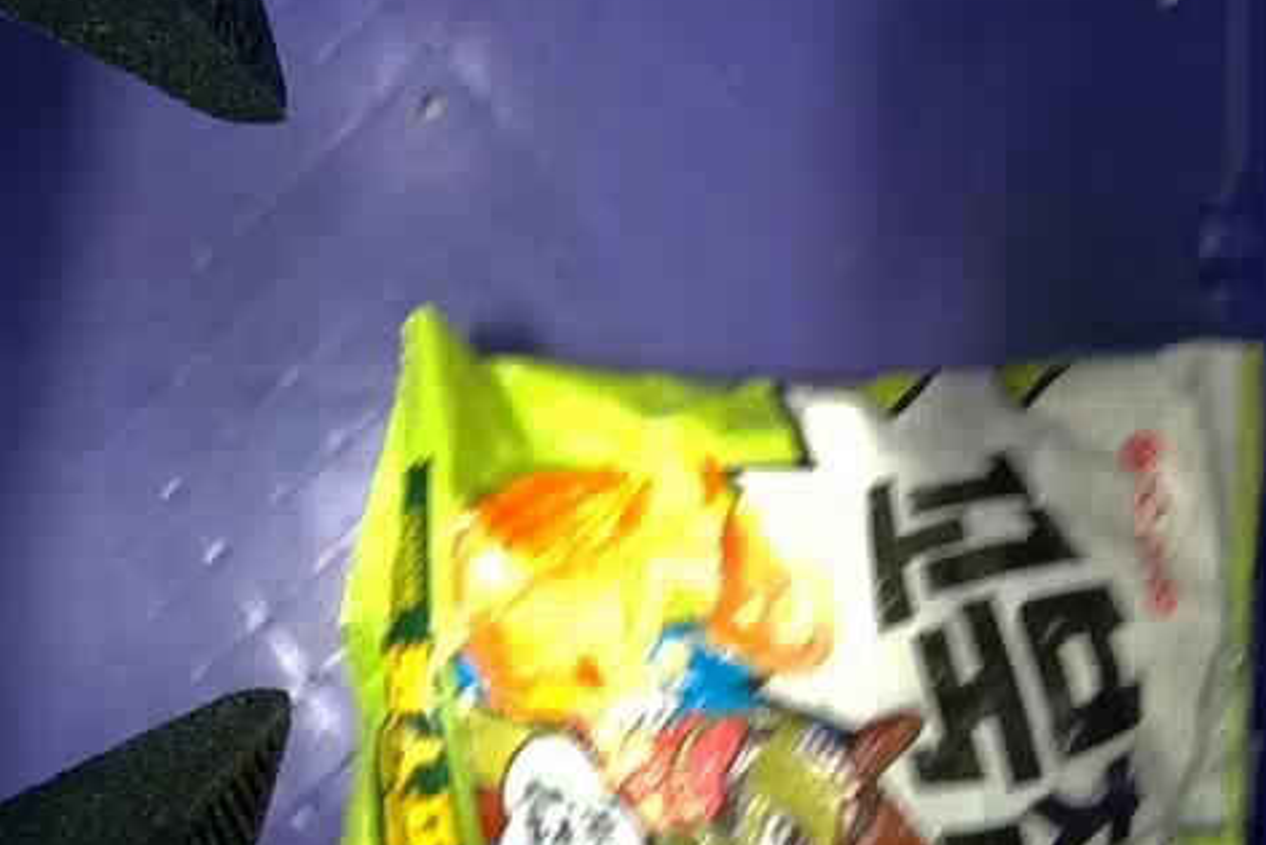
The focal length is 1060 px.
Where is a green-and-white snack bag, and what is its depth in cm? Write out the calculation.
Location: (784, 677)
Edges: (347, 662), (1250, 699)
Size in the image = √((1250 - 347)² + (699 - 662)²) = 904 px
Real size ≈ 23.0 cm
Depth = focal length · real size / size in the image = 1060 · 23.0 / 904 = 27.0 cm
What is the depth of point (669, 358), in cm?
31.6
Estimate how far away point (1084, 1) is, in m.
0.309
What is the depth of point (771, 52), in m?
0.322
